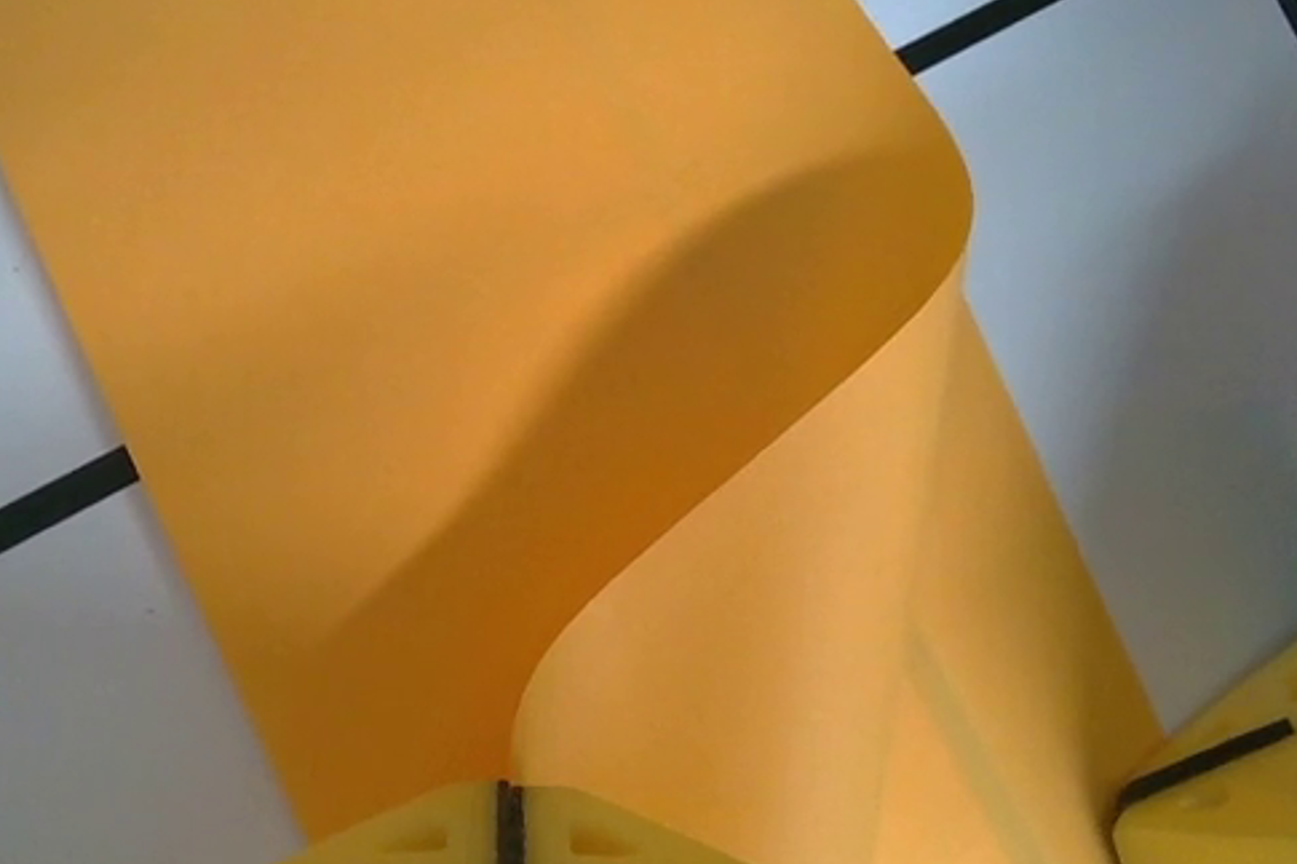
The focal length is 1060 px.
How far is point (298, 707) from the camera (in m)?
0.109
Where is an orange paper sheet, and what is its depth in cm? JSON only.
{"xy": [496, 215], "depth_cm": 11.8}
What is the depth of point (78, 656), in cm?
10.4
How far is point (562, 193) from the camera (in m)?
0.120
